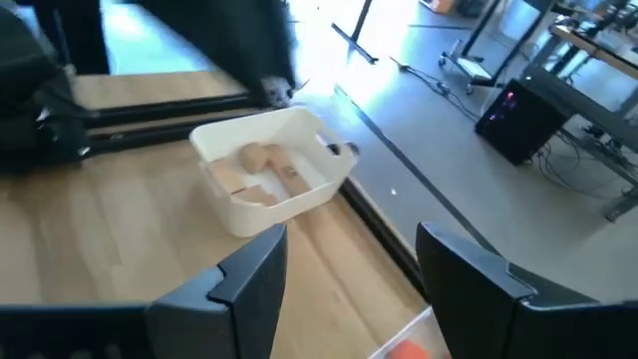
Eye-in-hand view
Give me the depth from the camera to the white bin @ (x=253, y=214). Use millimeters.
393 millimeters

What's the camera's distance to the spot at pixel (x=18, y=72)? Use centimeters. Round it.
32 centimeters

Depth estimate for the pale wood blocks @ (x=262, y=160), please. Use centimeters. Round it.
51 centimeters

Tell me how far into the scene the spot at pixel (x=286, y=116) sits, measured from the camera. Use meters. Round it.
0.53 meters

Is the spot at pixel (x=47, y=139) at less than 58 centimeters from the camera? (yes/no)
yes

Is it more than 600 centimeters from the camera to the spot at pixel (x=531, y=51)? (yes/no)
no

